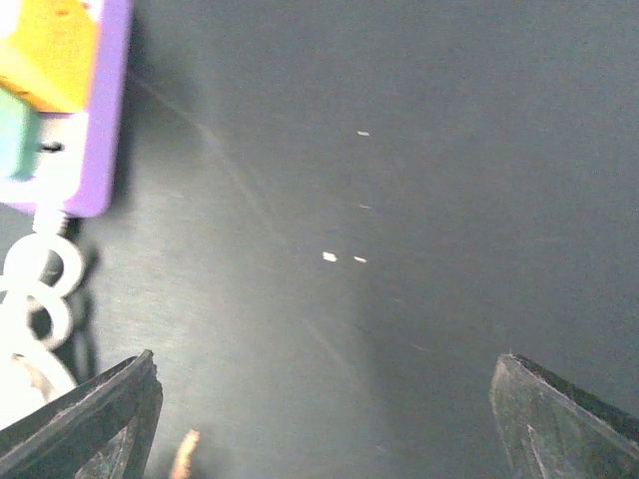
The range from the camera to the point at <49, 95> is 20cm.
Measured from the camera, the point at <278, 239> is 23cm away.
From the viewpoint of this photo, the point at <194, 106> is 25cm away.
Straight-line distance, the point at <247, 284> to the point at <160, 55>: 16cm.
Of the point at <247, 284> and the point at <160, 55>, the one sitting further away is the point at <160, 55>.
The point at <325, 442> has a depth from the camera of 20cm.
Relative to the camera, the point at <21, 191> sits at a depth of 20cm.
